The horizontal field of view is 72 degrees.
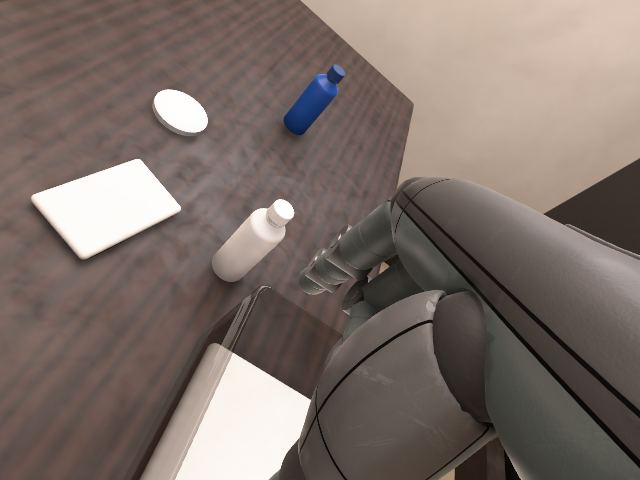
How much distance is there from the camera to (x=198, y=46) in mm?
705

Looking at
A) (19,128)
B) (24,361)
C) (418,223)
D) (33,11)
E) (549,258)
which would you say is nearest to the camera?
(549,258)

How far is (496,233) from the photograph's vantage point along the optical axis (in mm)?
93

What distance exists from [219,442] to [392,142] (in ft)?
2.36

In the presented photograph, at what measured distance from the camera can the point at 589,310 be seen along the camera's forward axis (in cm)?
6.7

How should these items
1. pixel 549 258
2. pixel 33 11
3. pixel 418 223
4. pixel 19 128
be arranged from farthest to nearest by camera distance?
1. pixel 33 11
2. pixel 19 128
3. pixel 418 223
4. pixel 549 258

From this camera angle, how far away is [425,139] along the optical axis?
1.63 metres

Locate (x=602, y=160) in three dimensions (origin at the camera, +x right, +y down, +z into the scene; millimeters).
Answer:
(982, -276, 1518)

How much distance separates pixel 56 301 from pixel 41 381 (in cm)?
7.1

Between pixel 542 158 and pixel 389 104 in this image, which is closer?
pixel 389 104

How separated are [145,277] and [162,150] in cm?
18.2

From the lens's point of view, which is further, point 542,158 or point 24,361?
point 542,158

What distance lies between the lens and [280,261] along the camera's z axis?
0.58 meters

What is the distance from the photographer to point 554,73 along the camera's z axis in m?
1.37

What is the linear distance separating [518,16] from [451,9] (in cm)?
19.6

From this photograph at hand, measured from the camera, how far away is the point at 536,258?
0.08 metres

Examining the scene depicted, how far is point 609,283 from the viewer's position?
0.07 meters

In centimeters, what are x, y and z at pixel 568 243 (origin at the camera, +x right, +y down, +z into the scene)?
(4.7, 0.1, 8.3)

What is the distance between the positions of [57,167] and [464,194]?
1.536ft

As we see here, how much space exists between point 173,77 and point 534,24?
1.15 metres

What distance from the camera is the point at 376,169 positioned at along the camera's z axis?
0.84 metres

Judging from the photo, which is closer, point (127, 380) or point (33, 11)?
point (127, 380)

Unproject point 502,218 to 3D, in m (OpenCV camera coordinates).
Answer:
(0.041, -0.005, 0.097)
